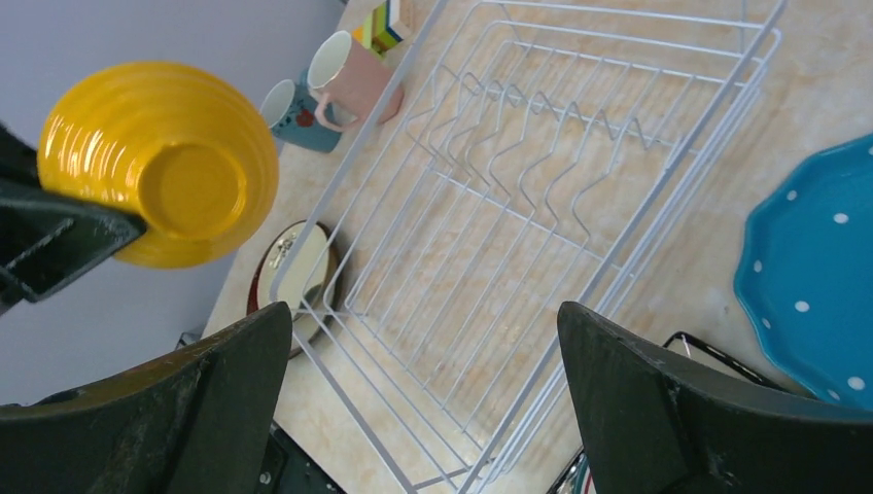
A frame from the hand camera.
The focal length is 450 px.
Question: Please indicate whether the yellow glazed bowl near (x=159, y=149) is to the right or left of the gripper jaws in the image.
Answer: Left.

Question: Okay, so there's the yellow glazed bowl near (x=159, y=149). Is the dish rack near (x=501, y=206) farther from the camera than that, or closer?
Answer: Farther.

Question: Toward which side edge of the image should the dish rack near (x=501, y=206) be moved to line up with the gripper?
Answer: Left.

